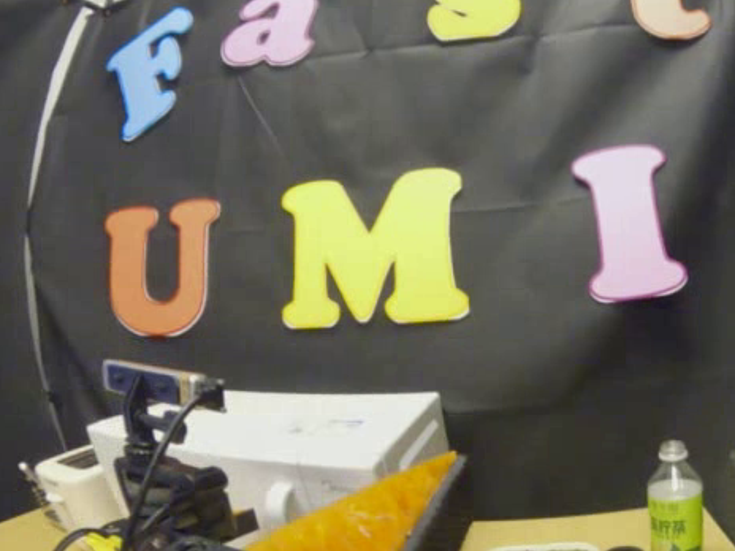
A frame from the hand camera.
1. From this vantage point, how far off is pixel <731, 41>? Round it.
approximately 65 cm
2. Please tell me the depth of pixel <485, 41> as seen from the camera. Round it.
approximately 85 cm
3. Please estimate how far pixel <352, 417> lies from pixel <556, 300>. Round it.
approximately 39 cm
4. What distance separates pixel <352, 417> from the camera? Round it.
approximately 64 cm
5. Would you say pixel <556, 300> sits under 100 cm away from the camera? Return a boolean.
true
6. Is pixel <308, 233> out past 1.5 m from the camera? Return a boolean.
false
